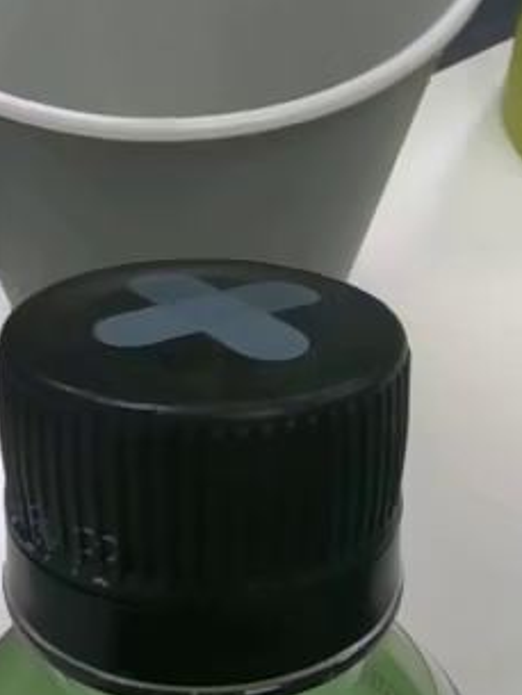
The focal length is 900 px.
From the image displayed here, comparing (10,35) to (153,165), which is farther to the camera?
(10,35)

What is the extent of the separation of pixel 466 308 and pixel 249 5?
0.631ft

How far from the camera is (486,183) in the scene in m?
0.56

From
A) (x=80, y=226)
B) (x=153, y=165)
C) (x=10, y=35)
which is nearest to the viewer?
(x=153, y=165)

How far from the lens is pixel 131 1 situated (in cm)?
42.8

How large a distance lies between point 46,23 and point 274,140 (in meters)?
0.20

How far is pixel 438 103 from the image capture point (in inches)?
23.28

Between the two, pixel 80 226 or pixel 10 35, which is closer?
pixel 80 226

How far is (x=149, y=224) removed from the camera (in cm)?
28.1

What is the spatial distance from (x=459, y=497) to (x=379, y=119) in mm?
225

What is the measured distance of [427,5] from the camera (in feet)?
1.12

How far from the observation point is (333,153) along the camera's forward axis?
275 mm

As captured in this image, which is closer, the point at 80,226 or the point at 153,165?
the point at 153,165

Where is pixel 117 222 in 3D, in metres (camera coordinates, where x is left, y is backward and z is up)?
(0.044, -0.281, 0.037)

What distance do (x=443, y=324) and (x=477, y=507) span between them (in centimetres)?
10.8

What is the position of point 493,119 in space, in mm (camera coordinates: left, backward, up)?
(-142, -587, 137)

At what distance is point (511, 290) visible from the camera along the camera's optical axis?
20.27 inches

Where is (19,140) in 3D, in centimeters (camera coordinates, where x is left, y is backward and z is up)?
(6.7, -25.5, 5.6)

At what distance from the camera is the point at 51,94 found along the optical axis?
0.43 metres

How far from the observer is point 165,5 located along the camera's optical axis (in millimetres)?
433

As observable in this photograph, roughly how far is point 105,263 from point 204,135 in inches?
2.91

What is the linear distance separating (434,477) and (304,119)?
24.4 centimetres

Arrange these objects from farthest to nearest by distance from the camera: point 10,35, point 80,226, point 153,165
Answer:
point 10,35 > point 80,226 > point 153,165
